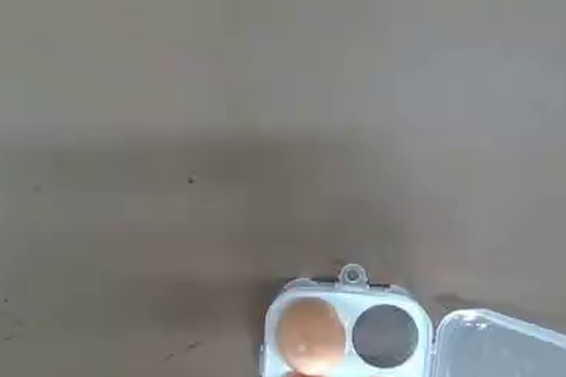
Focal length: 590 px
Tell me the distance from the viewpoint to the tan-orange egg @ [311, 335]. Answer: about 34.5 centimetres
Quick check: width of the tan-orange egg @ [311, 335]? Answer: about 4.1 centimetres
